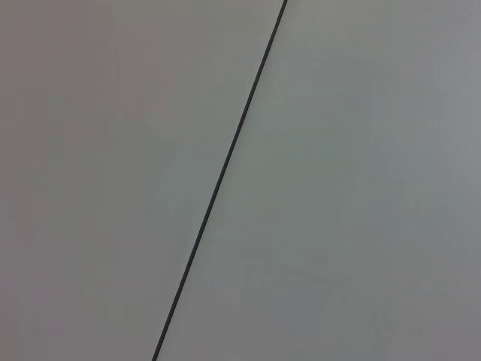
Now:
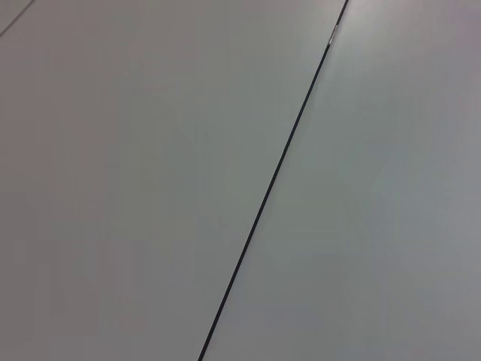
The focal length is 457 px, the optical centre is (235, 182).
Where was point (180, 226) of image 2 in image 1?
[169, 106]
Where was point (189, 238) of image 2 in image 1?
[179, 117]
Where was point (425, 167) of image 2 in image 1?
[432, 25]
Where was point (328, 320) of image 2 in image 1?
[327, 189]
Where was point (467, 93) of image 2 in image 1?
out of view
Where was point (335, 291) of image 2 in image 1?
[334, 161]
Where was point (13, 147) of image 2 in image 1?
out of view
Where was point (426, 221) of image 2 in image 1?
[431, 82]
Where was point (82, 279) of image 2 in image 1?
[72, 163]
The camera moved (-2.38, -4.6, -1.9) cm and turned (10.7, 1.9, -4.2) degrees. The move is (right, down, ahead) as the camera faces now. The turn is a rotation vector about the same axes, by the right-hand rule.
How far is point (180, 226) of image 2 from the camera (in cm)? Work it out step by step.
In image 1: (169, 106)
Lens distortion: small
With the camera's turn undone = (169, 106) rotated by (-10.7, -1.9, 4.2) degrees = (157, 187)
Disparity in y = 187 − 226 = -39 px
Pixels from centre = 187 − 182 = 5 px
Depth = (focal length × move down − pixels from centre × move ahead) ÷ disparity = (457 × (-4.6) − 5 × (-1.9)) ÷ (-39) = (-2102.2 − (-9.5)) ÷ (-39) = -2092.7 ÷ (-39) = 53.7 cm
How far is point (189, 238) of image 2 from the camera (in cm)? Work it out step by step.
In image 1: (179, 117)
Lens distortion: small
With the camera's turn undone = (179, 117) rotated by (-10.7, -1.9, 4.2) degrees = (166, 198)
Disparity in y = 198 − 238 = -40 px
Pixels from centre = 198 − 182 = 16 px
Depth = (focal length × move down − pixels from centre × move ahead) ÷ disparity = (457 × (-4.6) − 16 × (-1.9)) ÷ (-40) = (-2102.2 − (-30.4)) ÷ (-40) = -2071.8 ÷ (-40) = 51.8 cm
